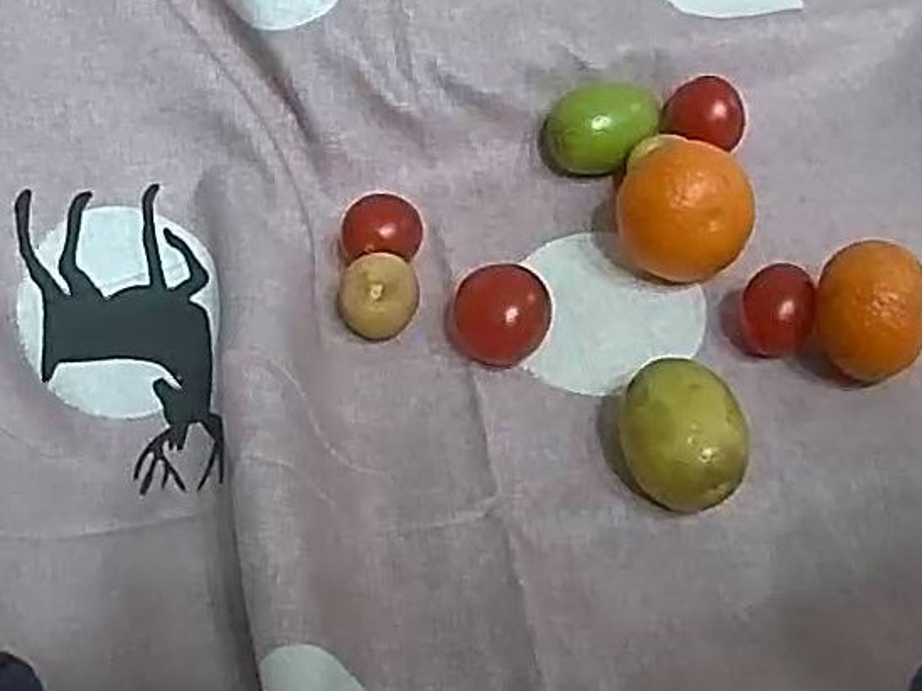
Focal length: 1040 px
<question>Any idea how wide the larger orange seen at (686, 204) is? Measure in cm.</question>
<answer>Maybe 4.4 cm.</answer>
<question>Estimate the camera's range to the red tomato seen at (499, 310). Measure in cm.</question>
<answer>Looks like 31.0 cm.</answer>
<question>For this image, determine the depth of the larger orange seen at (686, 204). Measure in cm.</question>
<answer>It's about 31.5 cm away.</answer>
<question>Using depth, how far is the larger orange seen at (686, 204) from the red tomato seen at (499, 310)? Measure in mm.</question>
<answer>Best guess: 68 mm.</answer>
